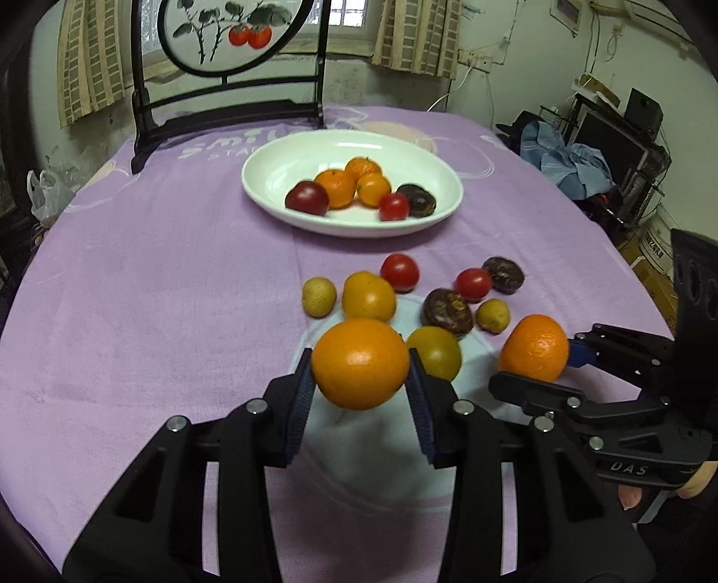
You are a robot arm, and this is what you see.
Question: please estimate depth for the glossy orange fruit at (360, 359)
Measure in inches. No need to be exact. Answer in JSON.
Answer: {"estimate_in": 4}

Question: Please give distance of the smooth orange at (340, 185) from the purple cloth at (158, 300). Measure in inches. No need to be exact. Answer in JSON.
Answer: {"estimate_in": 8}

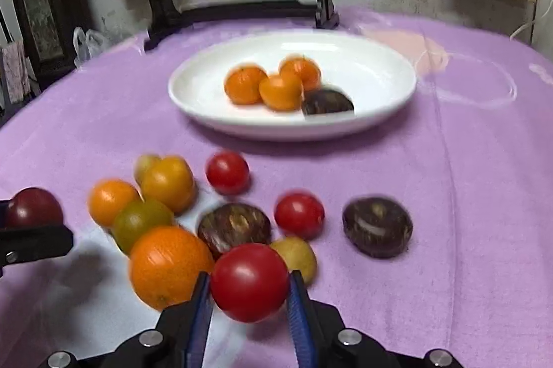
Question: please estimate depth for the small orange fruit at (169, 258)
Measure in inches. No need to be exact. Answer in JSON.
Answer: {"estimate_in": 5}

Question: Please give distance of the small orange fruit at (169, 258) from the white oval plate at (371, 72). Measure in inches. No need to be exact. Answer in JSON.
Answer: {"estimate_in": 12}

